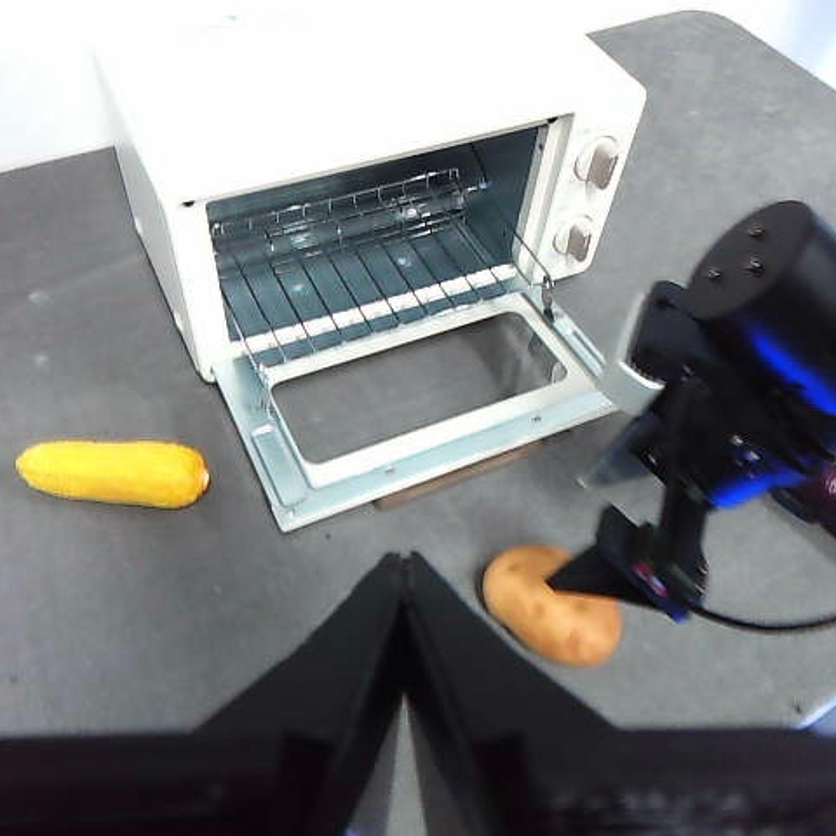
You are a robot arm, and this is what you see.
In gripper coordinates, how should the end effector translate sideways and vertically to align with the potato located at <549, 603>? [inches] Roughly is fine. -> right by 4 in and down by 9 in
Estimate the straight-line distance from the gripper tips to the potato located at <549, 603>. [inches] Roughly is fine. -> around 16 in
